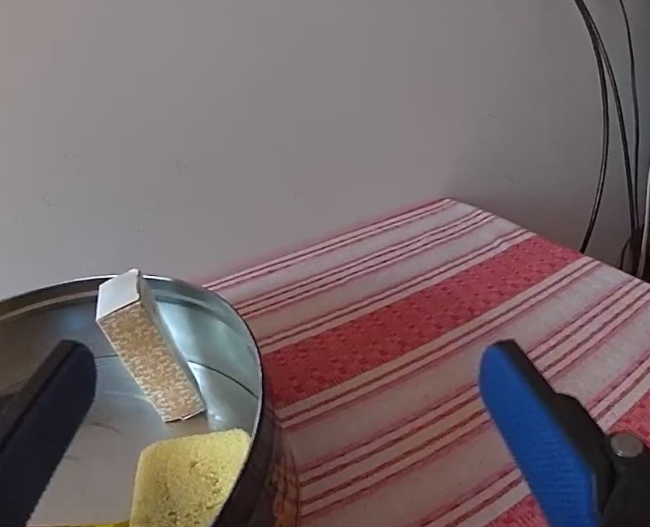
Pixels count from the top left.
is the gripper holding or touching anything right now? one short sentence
No, the gripper is open with nothing held between its fingers.

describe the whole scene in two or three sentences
A round metal pot sits at the left on a surface covered with a red and white striped cloth, with a small white and tan box and a yellow sponge inside it. The open gripper's fingers show at the lower left and right. Behind is a plain grey wall, with some black cables hanging at the right.

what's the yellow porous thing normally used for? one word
Cleaning

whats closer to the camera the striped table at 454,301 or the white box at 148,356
The white box.

